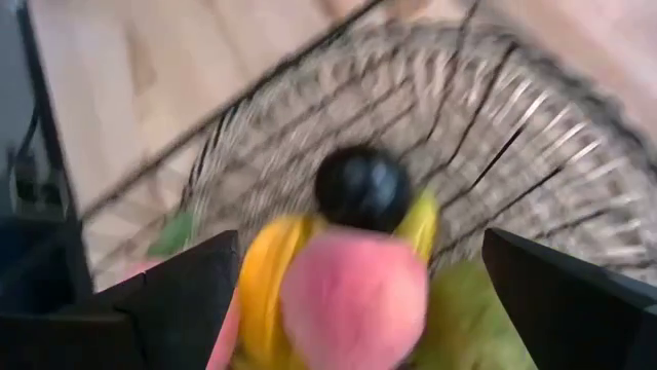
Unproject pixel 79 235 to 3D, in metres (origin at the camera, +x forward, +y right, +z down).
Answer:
(0.326, -0.254, 0.050)

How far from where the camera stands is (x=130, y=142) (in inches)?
13.43

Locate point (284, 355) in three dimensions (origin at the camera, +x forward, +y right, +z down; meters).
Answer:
(0.187, -0.029, 0.096)

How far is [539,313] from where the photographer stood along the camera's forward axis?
3.21 inches

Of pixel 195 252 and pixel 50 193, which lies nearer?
pixel 195 252

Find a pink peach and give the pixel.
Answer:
(354,298)

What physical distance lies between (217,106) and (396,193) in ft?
0.71

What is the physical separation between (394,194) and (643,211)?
0.18m

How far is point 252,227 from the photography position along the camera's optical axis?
287 mm

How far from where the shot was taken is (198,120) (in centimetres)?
32.7

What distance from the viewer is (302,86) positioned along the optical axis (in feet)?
1.00

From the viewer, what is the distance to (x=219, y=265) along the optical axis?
0.09 m

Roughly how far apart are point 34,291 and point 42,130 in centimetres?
17.8

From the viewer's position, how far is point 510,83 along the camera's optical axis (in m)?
0.26

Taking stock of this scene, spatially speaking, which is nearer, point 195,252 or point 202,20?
point 195,252

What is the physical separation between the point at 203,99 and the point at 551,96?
308 mm

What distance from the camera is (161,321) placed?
0.213ft

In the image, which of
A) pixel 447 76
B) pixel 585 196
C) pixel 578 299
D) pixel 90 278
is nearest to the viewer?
pixel 578 299
